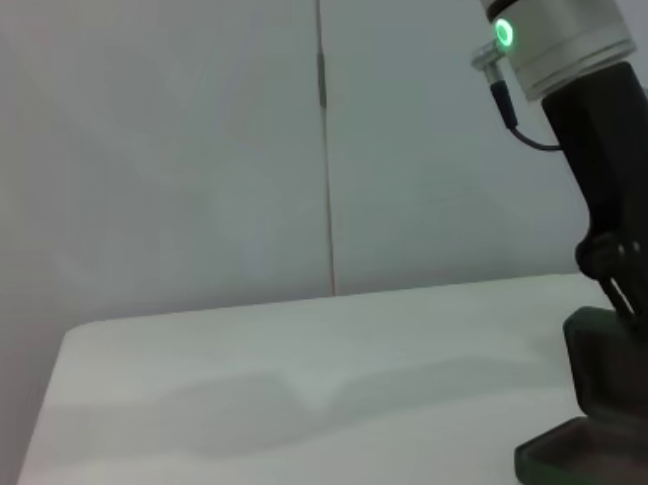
Range to the spot at <576, 224>?
(a) 89 cm
(b) 55 cm
Answer: a
Range to the pale wall near <171, 64>?
(a) 18 cm
(b) 38 cm
(c) 78 cm
Answer: c
Range to the spot at <560, 275>?
(a) 41 cm
(b) 88 cm
(c) 190 cm
Answer: b
Range to the spot at <250, 313>?
(a) 51 cm
(b) 21 cm
(c) 80 cm
(d) 33 cm
Answer: c
Range to the spot at <267, 318>?
(a) 148 cm
(b) 275 cm
(c) 512 cm
(d) 79 cm
Answer: d
